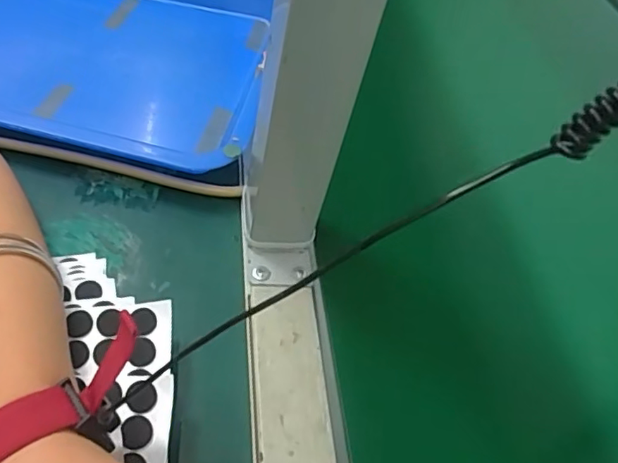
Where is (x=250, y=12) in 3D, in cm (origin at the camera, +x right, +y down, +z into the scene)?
(-5.6, -21.2, 51.2)

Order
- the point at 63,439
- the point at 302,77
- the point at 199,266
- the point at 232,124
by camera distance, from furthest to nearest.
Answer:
the point at 302,77 → the point at 232,124 → the point at 199,266 → the point at 63,439

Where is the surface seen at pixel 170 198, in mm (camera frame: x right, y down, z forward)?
(-96, -23, 370)

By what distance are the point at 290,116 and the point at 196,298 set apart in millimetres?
322

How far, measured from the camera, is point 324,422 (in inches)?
11.77

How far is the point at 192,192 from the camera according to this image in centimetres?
37.3

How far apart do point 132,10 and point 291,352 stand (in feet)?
1.204

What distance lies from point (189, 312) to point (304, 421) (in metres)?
0.087

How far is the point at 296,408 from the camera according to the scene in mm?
300

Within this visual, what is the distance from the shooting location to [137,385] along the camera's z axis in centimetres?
26.7

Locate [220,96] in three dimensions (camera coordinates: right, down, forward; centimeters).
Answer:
(-7.3, -11.1, 43.8)

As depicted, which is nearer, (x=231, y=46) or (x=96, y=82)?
(x=96, y=82)

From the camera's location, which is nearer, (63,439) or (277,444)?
(63,439)

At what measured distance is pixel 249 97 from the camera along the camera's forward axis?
43.2 centimetres

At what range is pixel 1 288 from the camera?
0.235 meters

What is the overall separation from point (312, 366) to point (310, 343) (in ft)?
0.042

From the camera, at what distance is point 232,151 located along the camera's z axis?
1.181ft

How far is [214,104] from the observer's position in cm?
43.3

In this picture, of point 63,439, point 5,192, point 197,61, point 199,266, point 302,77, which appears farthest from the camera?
point 302,77

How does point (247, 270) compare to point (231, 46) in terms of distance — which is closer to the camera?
point (247, 270)

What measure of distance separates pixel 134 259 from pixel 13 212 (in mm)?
80

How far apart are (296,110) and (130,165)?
0.258 m

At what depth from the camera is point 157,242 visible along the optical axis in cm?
34.6
